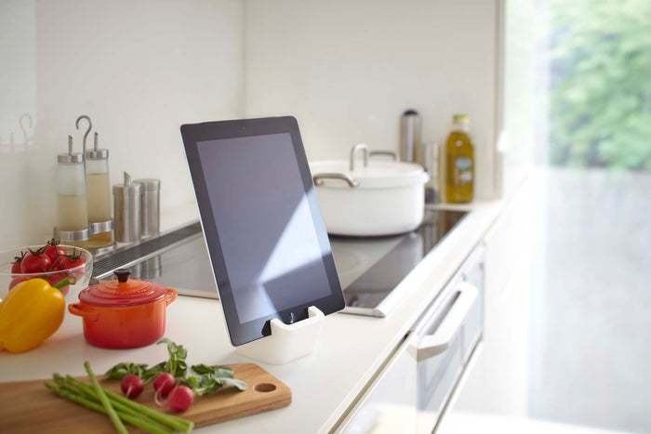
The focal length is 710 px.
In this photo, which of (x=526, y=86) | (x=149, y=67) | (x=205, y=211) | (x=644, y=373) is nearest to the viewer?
(x=205, y=211)

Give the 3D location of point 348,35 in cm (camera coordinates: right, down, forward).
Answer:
(7, -56, 219)

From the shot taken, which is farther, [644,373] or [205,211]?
[644,373]

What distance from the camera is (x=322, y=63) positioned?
2236 mm

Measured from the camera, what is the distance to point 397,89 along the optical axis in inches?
85.4

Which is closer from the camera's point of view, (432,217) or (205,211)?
(205,211)

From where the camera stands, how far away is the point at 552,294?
14.2 ft

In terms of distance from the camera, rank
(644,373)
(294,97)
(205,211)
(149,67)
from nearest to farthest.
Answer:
(205,211) < (149,67) < (294,97) < (644,373)

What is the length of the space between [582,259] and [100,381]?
3967mm

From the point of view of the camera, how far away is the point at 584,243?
436 cm

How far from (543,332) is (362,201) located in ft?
9.79

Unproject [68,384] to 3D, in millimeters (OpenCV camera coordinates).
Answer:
(-282, 184, 782)

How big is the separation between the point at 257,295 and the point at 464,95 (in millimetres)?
1370

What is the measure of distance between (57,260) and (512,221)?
1.56 m

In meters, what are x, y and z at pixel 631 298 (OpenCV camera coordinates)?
(1.81, 0.49, 4.23)

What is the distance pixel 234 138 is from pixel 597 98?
4.13m

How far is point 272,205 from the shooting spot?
98 centimetres

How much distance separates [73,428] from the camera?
2.33ft

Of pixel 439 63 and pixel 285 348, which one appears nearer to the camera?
pixel 285 348

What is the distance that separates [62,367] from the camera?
899 mm

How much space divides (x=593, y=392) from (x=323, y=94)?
9.11 ft

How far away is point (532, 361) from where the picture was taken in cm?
422

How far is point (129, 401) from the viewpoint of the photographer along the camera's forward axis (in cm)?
72
